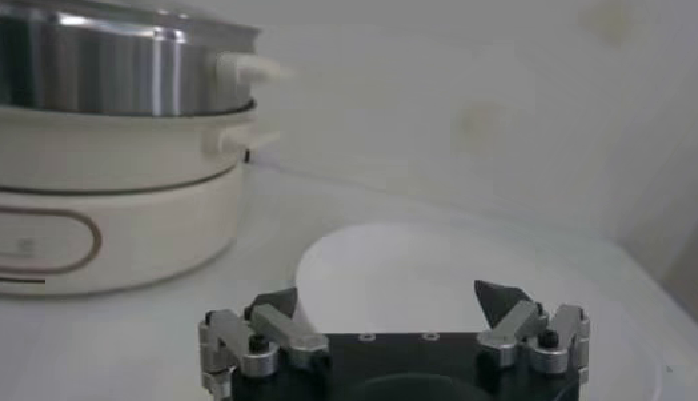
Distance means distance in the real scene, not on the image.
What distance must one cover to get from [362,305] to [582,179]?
46.2 cm

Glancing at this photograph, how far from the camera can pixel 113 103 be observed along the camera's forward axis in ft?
1.021

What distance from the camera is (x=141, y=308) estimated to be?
14.24 inches

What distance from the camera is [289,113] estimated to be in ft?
2.378

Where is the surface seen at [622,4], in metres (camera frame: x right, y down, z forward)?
(0.377, -0.270, 0.578)

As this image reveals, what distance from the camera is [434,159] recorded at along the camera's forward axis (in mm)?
703

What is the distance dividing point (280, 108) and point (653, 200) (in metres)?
0.608

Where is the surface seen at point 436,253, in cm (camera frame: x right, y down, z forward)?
(10.2, 6.2, 51.1)

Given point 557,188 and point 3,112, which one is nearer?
point 3,112

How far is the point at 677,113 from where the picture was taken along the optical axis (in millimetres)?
611

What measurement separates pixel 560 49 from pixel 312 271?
0.486 m

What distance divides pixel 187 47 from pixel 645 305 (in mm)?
546

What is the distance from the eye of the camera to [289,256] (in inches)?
18.89

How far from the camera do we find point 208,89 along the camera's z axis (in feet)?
1.179

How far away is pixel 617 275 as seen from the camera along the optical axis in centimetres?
56.2

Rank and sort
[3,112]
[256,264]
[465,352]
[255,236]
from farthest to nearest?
1. [255,236]
2. [256,264]
3. [3,112]
4. [465,352]

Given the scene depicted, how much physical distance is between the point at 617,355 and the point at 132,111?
42.9 centimetres

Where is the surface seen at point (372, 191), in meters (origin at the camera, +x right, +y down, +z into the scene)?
(0.039, -0.016, 0.725)

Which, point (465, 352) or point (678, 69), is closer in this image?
point (465, 352)

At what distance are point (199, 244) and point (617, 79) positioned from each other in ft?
1.978

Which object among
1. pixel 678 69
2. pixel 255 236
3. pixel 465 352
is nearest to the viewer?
pixel 465 352

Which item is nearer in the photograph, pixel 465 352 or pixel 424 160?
pixel 465 352

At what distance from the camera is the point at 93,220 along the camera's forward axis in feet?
1.099
